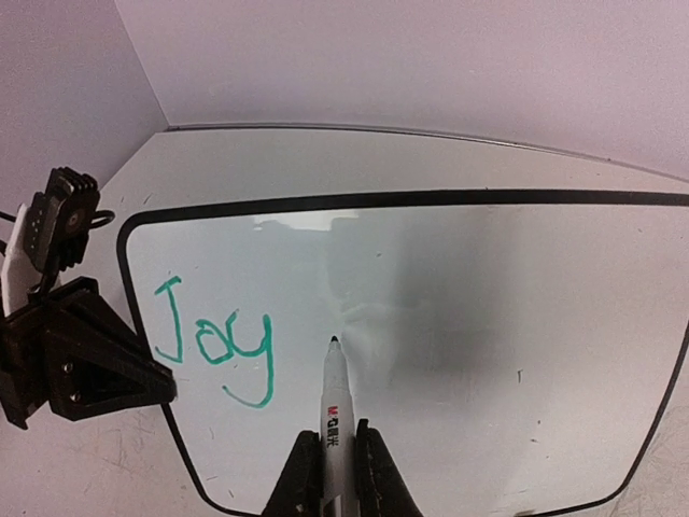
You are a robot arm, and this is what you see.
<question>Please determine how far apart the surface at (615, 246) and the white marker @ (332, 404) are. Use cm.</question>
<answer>13.1 centimeters.</answer>
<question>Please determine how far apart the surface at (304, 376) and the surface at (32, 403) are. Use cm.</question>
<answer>16.2 centimeters.</answer>
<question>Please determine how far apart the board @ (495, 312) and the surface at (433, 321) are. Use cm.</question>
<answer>2.7 centimeters.</answer>
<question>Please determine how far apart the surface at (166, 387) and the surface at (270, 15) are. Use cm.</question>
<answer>52.5 centimeters.</answer>
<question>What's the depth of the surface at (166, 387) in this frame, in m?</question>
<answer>0.175 meters.</answer>
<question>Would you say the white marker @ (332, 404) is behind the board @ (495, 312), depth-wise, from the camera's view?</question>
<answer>No.</answer>
